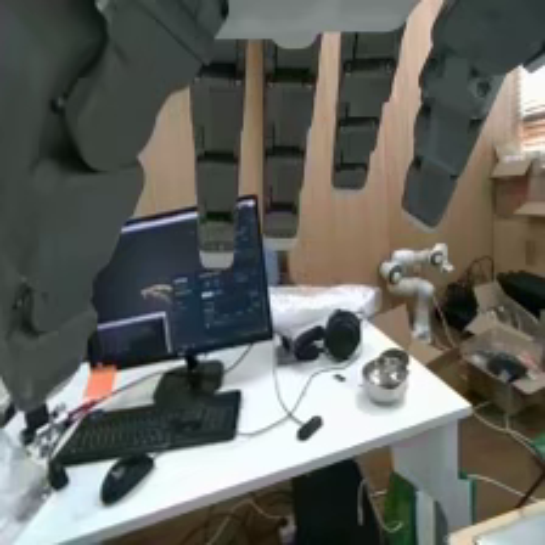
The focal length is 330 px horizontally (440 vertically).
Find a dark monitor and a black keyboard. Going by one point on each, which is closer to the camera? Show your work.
Dark monitor: pixel (156, 300), depth ~ 97.0 cm
Black keyboard: pixel (203, 419), depth ~ 82.4 cm
Depths: 82.4 < 97.0
Closer: black keyboard
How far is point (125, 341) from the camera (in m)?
0.97
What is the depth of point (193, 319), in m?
0.97
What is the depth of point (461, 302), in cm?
290.7
